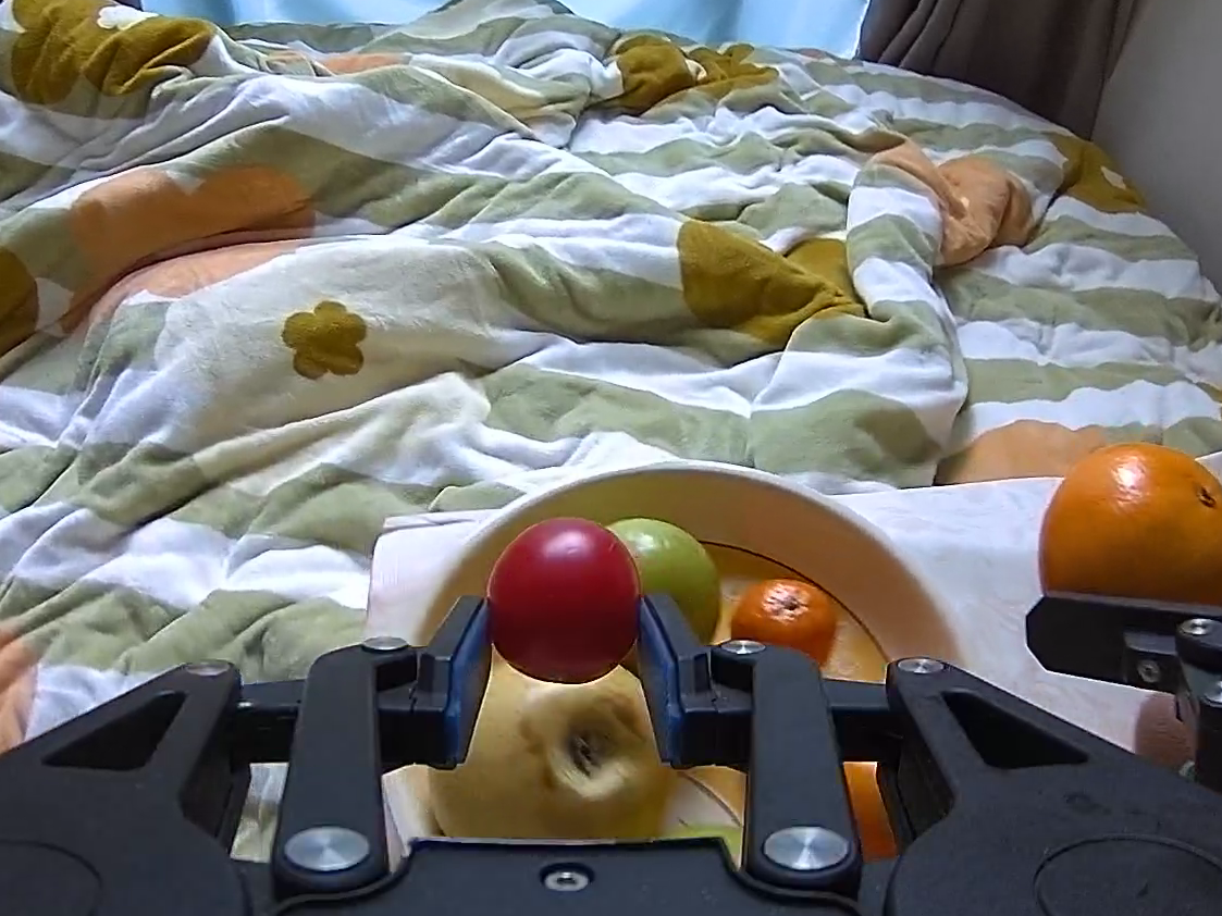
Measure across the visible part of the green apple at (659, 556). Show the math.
Actual span ≈ 4.4 cm
Edges: (616, 521), (720, 608)
Span in the image = √((720 − 616)² + (608 − 521)²) = 136 px
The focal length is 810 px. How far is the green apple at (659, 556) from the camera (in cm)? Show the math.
Distance from the camera = focal length × actual span ÷ span in the image = 810 × 4.4 ÷ 136 = 26.2 cm
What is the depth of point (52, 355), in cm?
61.9
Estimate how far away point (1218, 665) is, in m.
0.103
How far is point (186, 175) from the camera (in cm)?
64.8
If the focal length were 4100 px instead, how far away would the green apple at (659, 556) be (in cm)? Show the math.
Distance from the camera = focal length × actual span ÷ span in the image = 4100 × 4.4 ÷ 136 = 132.6 cm
